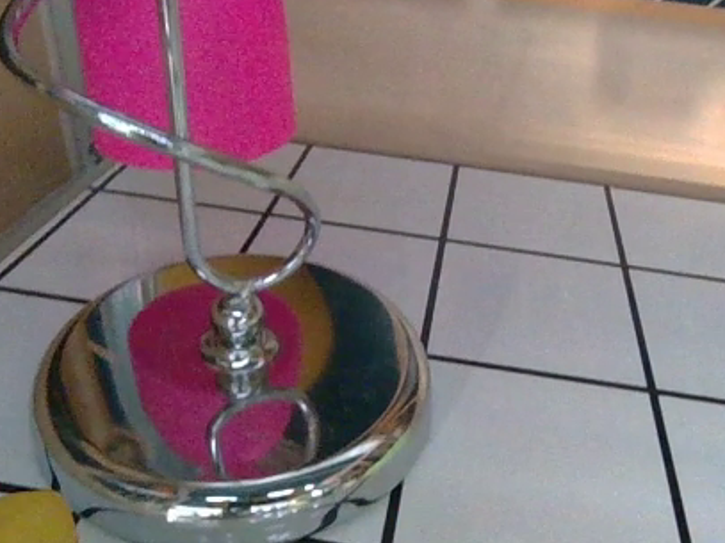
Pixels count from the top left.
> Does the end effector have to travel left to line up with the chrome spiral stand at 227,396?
Yes
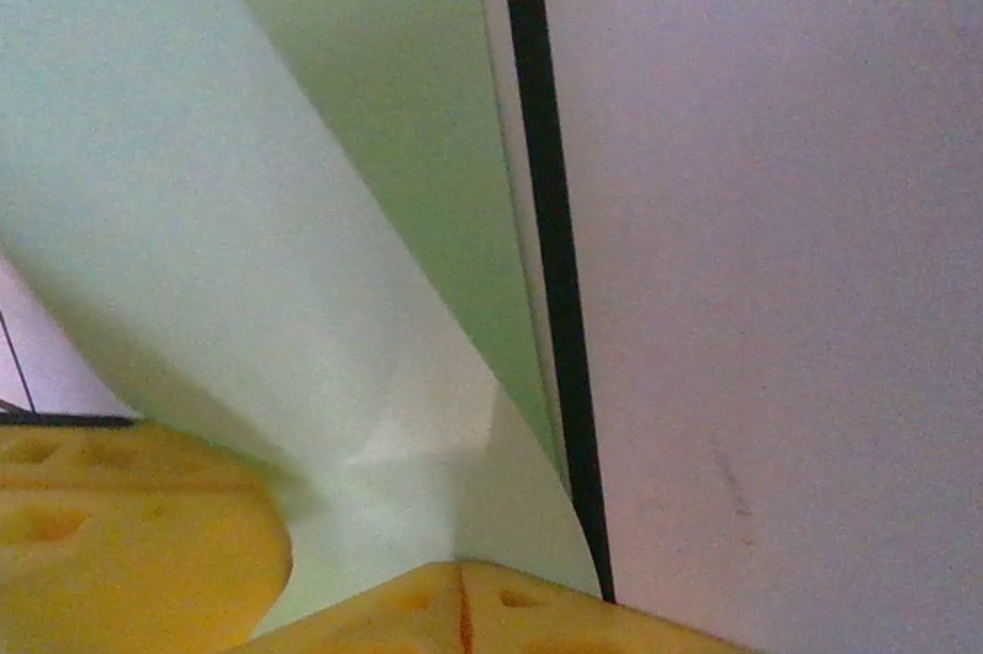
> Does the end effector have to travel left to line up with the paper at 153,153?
Yes
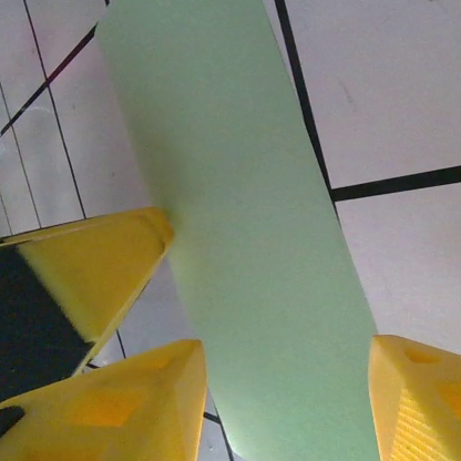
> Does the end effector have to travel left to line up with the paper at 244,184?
Yes
